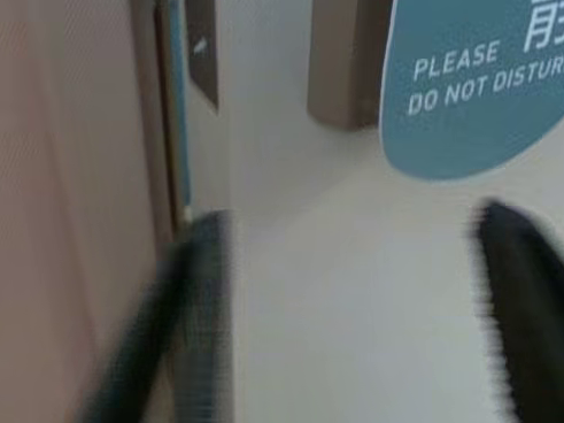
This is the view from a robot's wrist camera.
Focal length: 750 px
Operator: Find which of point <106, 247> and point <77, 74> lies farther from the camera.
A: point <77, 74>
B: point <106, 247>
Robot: B
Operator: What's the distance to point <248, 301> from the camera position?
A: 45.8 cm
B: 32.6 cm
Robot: B
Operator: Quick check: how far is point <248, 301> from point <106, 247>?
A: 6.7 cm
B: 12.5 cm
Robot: A
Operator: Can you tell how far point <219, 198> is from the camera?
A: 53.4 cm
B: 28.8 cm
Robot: B
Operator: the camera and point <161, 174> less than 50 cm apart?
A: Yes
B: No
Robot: A
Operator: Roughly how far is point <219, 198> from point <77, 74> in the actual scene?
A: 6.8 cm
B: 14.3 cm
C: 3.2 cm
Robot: A
